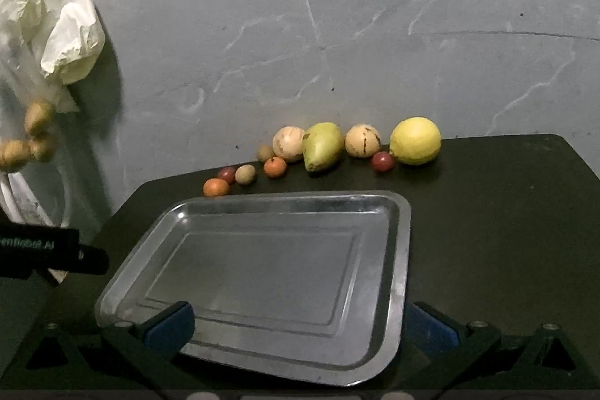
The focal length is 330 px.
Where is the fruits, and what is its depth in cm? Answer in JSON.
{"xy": [325, 153], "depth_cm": 38.9}
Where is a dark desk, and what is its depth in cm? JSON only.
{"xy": [521, 236], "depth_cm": 24.6}
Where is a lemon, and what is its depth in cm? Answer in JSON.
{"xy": [415, 141], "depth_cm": 33.6}
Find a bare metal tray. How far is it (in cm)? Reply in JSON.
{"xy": [401, 254], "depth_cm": 24.9}
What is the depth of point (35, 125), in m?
0.377
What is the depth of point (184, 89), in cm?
44.6
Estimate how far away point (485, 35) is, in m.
0.305
